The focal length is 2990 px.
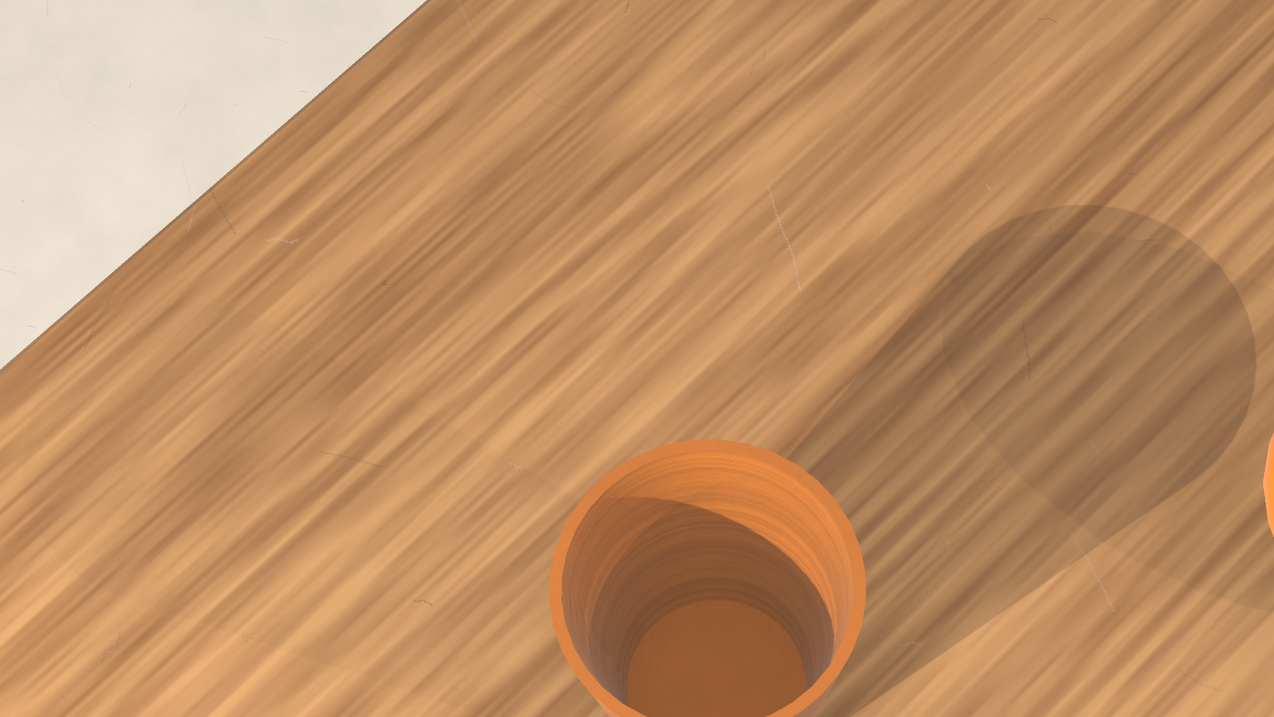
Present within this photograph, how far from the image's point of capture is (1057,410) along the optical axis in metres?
0.827

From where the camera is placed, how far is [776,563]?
2.544 ft

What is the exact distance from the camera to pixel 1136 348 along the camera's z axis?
2.732ft

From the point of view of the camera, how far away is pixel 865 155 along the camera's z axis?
860mm

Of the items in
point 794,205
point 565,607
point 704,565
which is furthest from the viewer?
point 794,205

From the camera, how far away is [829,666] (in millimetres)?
712

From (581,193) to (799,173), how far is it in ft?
0.206

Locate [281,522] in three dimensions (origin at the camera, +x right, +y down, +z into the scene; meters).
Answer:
(-0.098, 0.045, 0.826)

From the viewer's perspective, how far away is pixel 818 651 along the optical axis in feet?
2.538

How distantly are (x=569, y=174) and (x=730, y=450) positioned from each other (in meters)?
0.155

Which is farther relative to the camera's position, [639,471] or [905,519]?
[905,519]

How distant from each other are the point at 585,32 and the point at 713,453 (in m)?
0.190

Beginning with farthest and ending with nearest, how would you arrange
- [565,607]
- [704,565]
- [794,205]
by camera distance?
[794,205]
[704,565]
[565,607]

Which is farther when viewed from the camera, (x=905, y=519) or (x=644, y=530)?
(x=905, y=519)

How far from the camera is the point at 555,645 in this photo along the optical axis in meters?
0.808

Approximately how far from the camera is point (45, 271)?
156.3cm

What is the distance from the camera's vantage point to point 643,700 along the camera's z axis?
79.6 centimetres

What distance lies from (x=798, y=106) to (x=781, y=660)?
16.8cm

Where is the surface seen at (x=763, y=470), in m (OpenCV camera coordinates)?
(0.031, 0.028, 0.737)

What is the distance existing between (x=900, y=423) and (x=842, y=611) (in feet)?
0.343

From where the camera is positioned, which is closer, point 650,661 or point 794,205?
point 650,661

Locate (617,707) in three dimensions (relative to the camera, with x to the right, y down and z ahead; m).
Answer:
(-0.005, 0.083, 0.711)

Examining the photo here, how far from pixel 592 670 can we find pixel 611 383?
120 millimetres
